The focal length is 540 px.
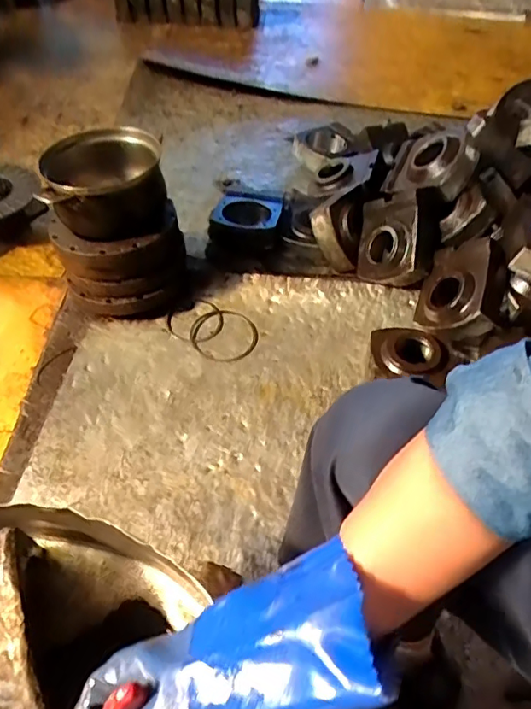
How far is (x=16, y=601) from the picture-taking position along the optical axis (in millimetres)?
425

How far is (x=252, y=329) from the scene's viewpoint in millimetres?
1046

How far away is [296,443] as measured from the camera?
2.981ft

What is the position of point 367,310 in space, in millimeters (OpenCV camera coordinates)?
(193, -83, 1023)

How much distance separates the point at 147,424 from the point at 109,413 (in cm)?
7.0

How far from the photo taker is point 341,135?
1300 mm

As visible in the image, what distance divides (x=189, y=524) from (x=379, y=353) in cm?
41.2

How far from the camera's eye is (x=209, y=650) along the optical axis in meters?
0.307

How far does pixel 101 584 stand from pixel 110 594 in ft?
0.046

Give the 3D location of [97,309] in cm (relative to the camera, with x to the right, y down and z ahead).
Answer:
(-32.5, -8.7, 105.1)

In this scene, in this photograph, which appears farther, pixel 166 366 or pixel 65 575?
pixel 166 366

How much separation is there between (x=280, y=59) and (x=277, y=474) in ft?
5.194

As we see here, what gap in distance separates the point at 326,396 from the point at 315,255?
0.309 m

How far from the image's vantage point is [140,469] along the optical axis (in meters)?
0.879

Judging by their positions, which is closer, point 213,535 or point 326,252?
point 213,535

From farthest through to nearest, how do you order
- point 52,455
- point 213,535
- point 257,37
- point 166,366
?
1. point 257,37
2. point 166,366
3. point 52,455
4. point 213,535

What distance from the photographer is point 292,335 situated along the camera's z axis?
3.379ft

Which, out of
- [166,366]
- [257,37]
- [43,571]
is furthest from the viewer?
[257,37]

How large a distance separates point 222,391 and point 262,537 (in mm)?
272

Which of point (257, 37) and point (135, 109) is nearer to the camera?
point (135, 109)

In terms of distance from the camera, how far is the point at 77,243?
100.8cm

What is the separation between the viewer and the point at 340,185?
1.146 metres

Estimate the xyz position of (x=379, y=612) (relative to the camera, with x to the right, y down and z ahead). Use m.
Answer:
(0.066, 0.150, 0.314)
